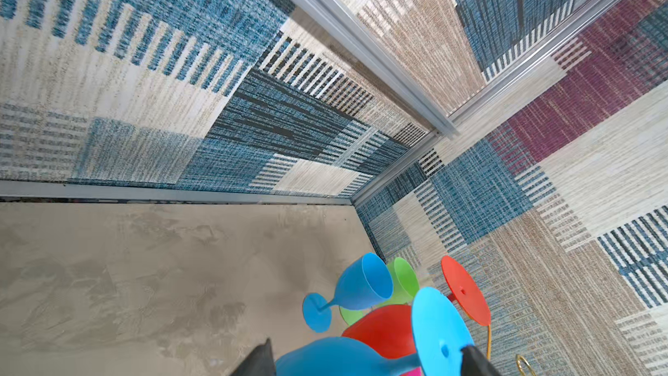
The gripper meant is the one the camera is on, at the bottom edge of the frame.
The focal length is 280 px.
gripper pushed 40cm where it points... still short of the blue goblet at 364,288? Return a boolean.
false

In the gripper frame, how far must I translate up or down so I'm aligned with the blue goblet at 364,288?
down: 24.3cm

